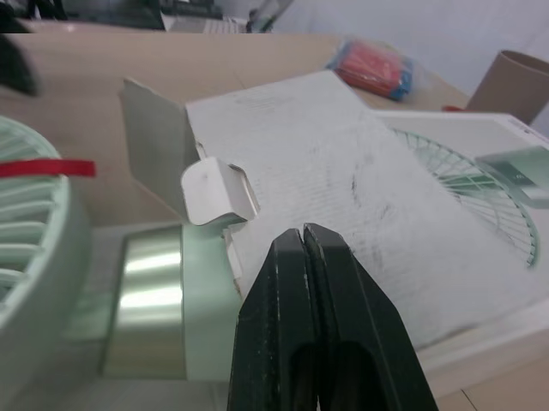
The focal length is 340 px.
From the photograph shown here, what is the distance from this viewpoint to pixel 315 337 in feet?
0.197

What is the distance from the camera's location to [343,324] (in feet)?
0.198

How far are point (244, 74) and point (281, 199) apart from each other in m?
0.423

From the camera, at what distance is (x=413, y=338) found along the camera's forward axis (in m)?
0.090

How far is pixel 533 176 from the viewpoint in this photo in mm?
186

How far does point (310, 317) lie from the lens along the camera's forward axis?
6.3 cm

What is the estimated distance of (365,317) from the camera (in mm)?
63

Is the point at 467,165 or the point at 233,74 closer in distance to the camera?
the point at 467,165

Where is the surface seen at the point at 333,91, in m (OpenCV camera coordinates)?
(0.030, -0.061, 0.172)

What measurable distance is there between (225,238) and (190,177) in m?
0.025

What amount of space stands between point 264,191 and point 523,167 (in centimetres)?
16.3

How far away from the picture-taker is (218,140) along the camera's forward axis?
0.146 m

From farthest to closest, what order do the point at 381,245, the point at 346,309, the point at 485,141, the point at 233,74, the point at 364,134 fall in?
the point at 233,74
the point at 485,141
the point at 364,134
the point at 381,245
the point at 346,309

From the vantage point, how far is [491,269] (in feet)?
0.350

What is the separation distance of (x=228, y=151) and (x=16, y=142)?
0.290ft

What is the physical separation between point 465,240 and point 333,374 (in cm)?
7.7

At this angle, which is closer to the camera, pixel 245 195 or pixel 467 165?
pixel 245 195

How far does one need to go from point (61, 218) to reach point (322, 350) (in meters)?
0.095

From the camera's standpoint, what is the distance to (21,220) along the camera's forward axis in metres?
0.119

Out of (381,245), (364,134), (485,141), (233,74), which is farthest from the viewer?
(233,74)

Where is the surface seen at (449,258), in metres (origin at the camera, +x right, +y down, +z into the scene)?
(0.055, 0.015, 0.107)

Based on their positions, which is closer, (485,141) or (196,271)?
(196,271)

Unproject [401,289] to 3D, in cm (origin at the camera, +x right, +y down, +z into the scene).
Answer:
(3.7, 2.3, 9.8)
